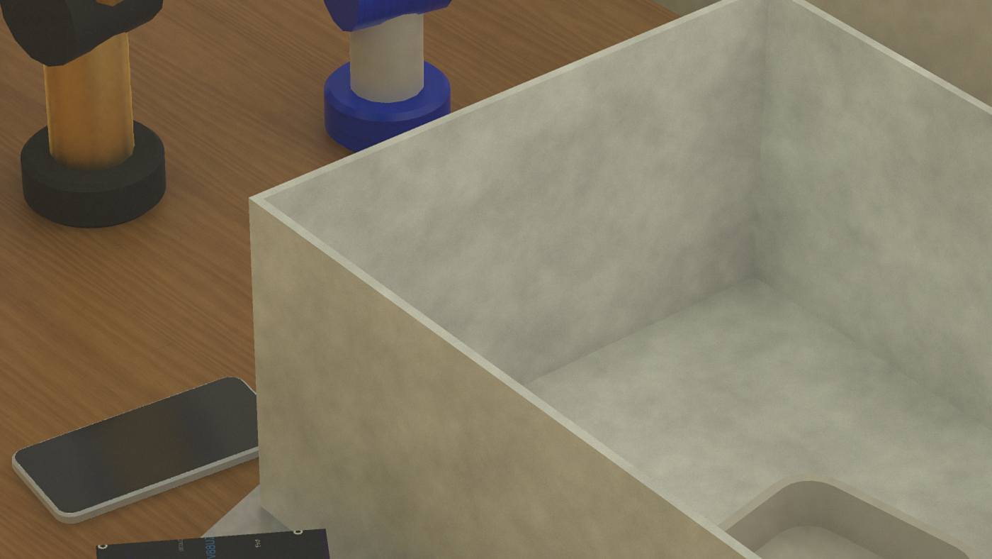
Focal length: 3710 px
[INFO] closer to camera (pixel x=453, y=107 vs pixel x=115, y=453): Pixel x=115, y=453
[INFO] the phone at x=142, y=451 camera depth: 2.26 m
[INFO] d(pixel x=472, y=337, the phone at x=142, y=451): 0.21 m
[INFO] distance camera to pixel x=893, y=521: 2.16 m
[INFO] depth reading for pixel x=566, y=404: 2.31 m
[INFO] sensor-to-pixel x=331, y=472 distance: 2.14 m
